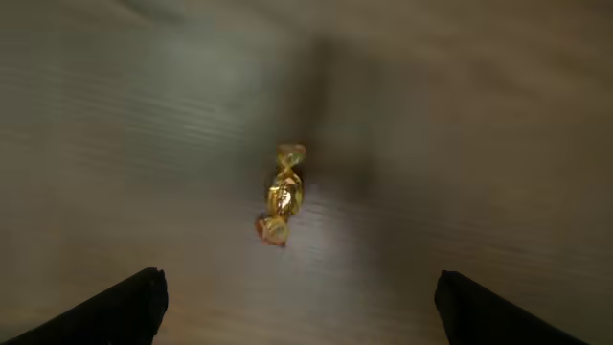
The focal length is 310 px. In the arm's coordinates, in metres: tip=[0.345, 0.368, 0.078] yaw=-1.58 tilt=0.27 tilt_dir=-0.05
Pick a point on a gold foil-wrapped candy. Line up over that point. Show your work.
Gold foil-wrapped candy: at (279, 195)
Going straight down, the gripper lands at: (305, 199)
Gap right in the image ≈ -0.014 m
Gap up in the image ≈ 0.004 m
Image right, in the arm's axes = (cos(yaw), sin(yaw)) = (cos(-1.58), sin(-1.58)) = (-0.009, -1.000)
Image up, in the arm's axes = (-sin(yaw), cos(yaw)) = (1.000, -0.009)
Move = gap right * image right + gap up * image up = -0.014 * (-0.009, -1.000) + 0.004 * (1.000, -0.009) = (0.004, 0.014) m
Goal = tip + move = (0.345, 0.368) + (0.004, 0.014) = (0.349, 0.382) m
Distance to move = sqrt(0.004^2 + 0.014^2) = 0.015 m
Lined up before the move (within 0.02 m)? 0.015 < 0.02, so yes
